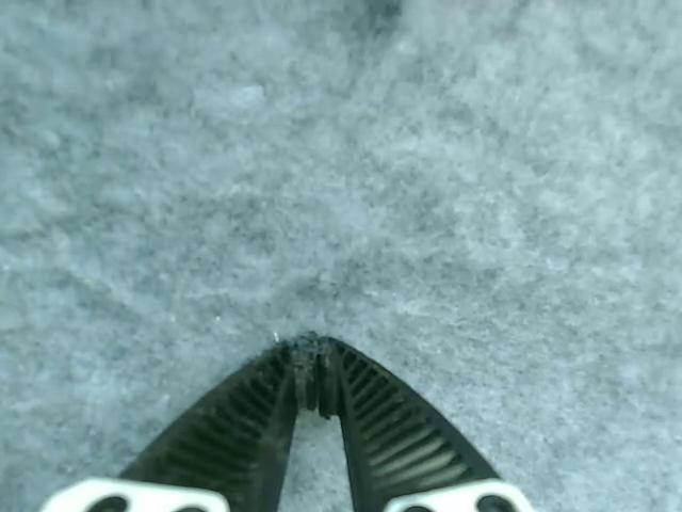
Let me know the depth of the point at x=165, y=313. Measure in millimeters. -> Roughly 113 millimeters.
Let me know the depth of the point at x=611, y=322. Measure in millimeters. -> Roughly 119 millimeters.
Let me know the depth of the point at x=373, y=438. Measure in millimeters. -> Roughly 89 millimeters.
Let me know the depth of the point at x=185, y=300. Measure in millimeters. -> Roughly 113 millimeters.
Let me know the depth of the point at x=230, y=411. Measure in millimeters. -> Roughly 94 millimeters.
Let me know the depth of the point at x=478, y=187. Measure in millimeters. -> Roughly 112 millimeters.
